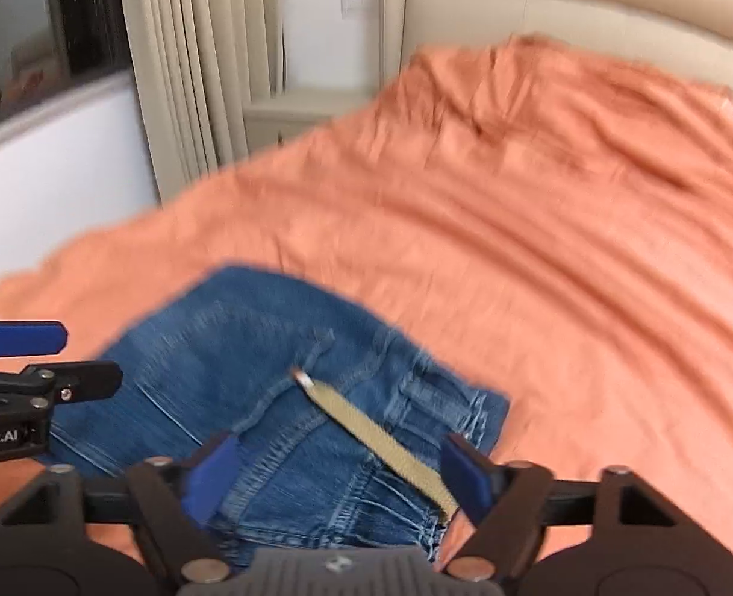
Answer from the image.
Distance from camera: which is greater, the surface at (134, 312) or the denim at (305, 469)? The surface at (134, 312).
Depth comparison between the surface at (334, 431) and the surface at (87, 206): which is farther? The surface at (87, 206).
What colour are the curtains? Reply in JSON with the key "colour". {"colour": "beige"}
Could you estimate how far the surface at (432, 116) is from the camera? Spell it out. Ninety-two centimetres.
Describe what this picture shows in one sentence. A gripper is held over a bed with an orange cover, where a folded piece of blue denim clothing lies with a tan drawstring on top, and there are curtains and a bedside cabinet in the background.
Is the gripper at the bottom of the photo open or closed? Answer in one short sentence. The gripper is open.
What distance separates the surface at (317, 160) from the camera? Spell it out. Sixty-nine centimetres.
